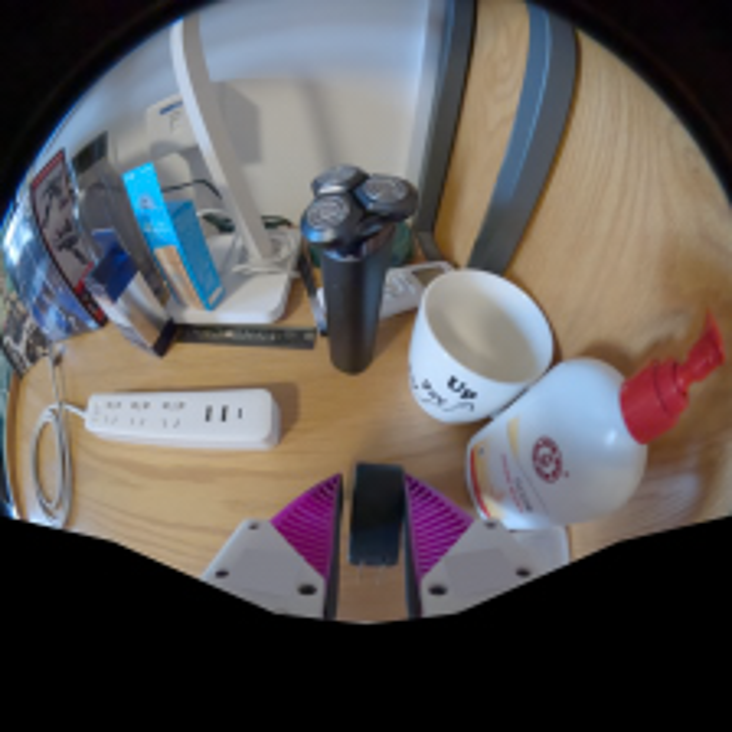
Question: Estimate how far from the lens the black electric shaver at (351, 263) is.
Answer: The depth is 144 millimeters.

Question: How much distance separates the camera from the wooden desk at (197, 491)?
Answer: Approximately 186 millimeters.

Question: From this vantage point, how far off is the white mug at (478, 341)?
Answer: About 215 millimeters from the camera.

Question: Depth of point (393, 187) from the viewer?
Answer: About 116 millimeters.

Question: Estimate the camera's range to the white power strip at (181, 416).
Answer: The camera is 191 millimeters from the white power strip at (181, 416).

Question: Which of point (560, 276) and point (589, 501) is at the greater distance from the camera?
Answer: Point (560, 276), by depth.

